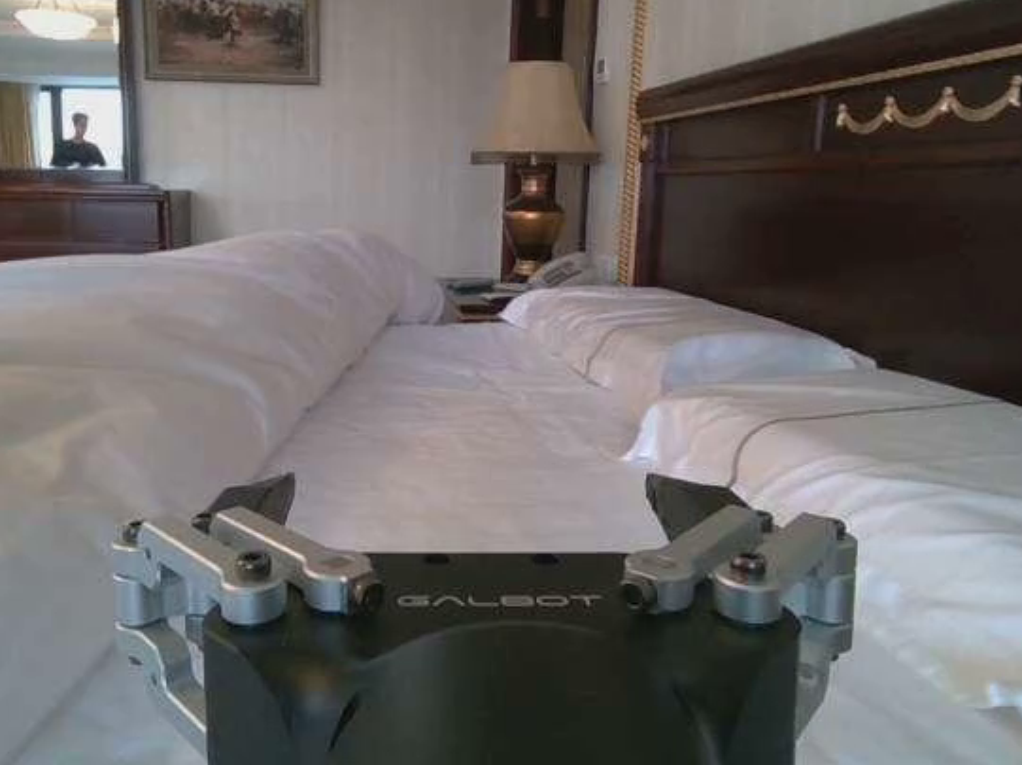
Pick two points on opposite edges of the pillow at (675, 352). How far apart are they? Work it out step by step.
True size ~ 56.2 cm
Opposite edges: (550, 352), (854, 352)
Apparent size = 854 - 550 = 304 px
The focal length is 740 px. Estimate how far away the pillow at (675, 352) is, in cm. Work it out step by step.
Depth = focal length * true size / apparent size = 740 * 56.2 / 304 = 136.8 cm
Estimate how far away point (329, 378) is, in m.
1.191
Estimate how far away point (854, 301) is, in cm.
125.5
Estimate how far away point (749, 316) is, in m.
1.449
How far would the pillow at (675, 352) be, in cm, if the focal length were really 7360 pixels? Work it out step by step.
Depth = focal length * true size / apparent size = 7360 * 56.2 / 304 = 1360.6 cm
